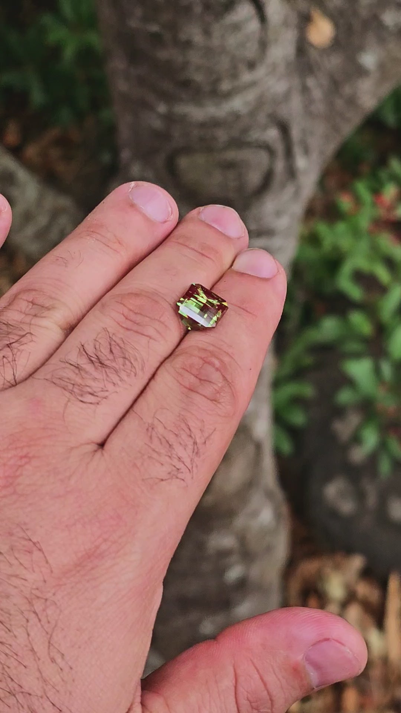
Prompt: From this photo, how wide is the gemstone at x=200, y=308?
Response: 0.5 inches

